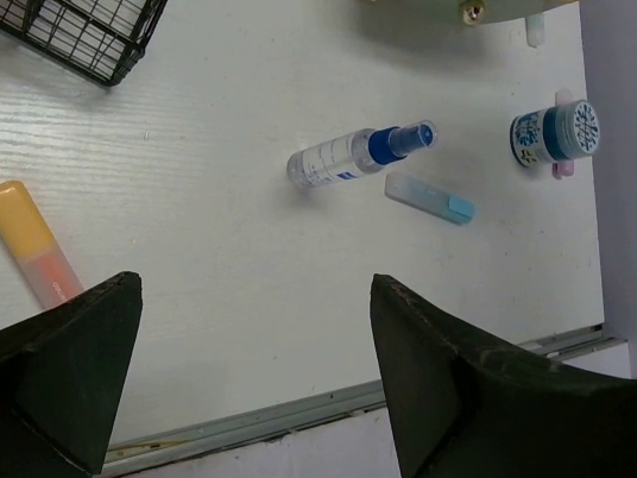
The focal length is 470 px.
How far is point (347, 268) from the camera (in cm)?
40.9
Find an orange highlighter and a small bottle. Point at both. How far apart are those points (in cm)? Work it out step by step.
Orange highlighter: pixel (8, 203), depth: about 26.0 cm
Small bottle: pixel (357, 155), depth: about 31.3 cm
Gap across the image: about 20.8 cm
Depth gap = 31.3 - 26.0 = 5.3 cm
Straight-line distance = sqrt(gap across the image^2 + depth gap^2) = sqrt(20.8^2 + 5.3^2) = 21.5 cm
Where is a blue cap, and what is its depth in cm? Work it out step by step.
Pixel: (391, 144)
Opposite edges: (369, 152), (436, 130)
Apparent size = sqrt((436 - 369)^2 + (152 - 130)^2) = 71 px
Physical size: about 4.3 cm
Distance from the camera = focal length * physical size / apparent size = 470 * 4.3 / 71 = 28.5 cm
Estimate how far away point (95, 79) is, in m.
0.30
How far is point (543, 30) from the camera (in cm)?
60.2
